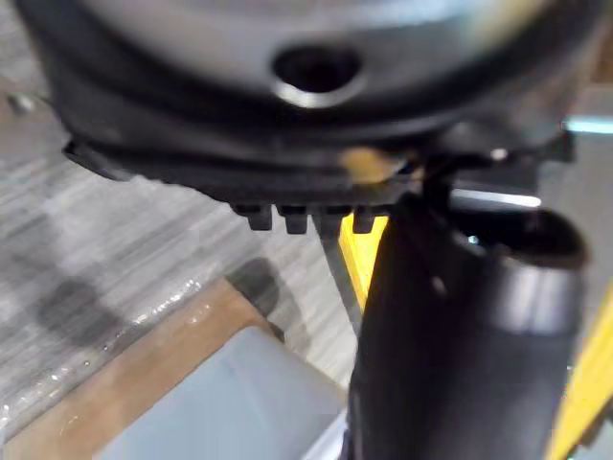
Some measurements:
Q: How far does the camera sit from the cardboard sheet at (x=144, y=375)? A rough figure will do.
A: 60 cm.
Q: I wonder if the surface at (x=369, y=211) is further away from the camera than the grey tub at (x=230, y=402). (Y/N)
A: N.
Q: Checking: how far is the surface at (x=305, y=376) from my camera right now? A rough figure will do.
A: 46 cm.
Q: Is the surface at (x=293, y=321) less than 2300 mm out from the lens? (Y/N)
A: Y.
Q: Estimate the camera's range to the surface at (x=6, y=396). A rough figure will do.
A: 56 cm.
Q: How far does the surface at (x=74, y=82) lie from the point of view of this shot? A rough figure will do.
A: 4 cm.
